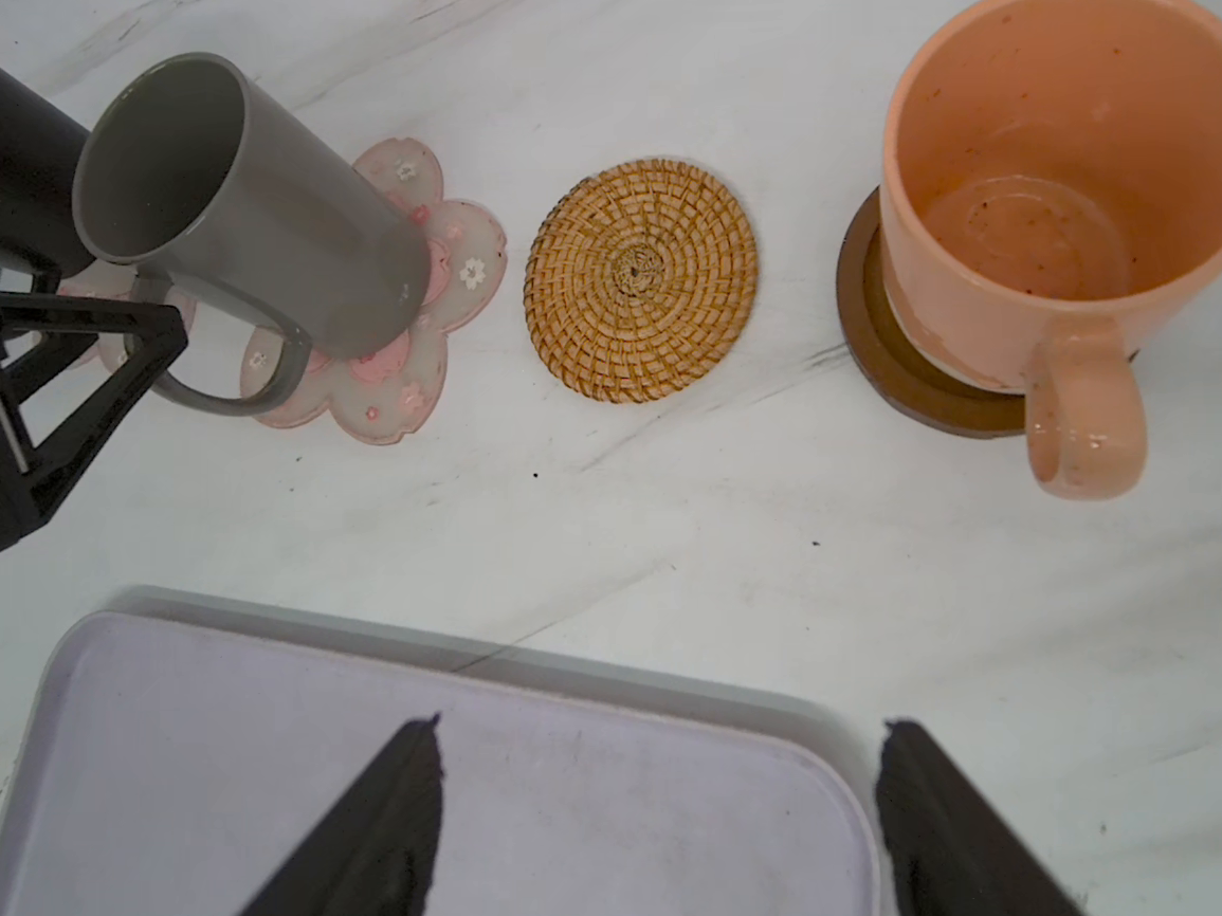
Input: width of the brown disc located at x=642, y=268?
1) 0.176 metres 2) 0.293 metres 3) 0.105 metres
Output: 3)
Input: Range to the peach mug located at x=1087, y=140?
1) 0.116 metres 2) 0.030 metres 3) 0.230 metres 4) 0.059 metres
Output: 3)
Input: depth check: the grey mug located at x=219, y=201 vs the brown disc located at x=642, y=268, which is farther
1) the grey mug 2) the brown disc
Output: 2)
